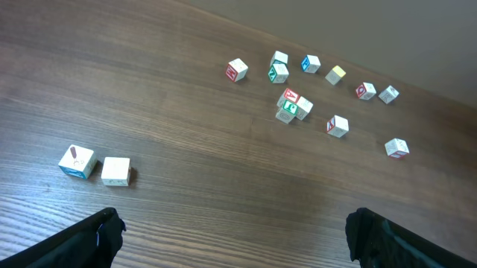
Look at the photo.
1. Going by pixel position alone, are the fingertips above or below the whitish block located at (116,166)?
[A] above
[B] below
B
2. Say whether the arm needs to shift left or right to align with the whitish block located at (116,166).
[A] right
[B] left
B
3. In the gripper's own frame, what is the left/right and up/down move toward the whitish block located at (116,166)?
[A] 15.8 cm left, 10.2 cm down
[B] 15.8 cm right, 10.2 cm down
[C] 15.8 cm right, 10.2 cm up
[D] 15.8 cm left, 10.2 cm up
A
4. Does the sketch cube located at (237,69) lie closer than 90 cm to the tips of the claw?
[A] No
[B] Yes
B
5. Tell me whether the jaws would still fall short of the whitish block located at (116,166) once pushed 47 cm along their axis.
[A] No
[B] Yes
A
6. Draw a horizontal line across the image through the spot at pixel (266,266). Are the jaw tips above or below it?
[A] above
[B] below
A
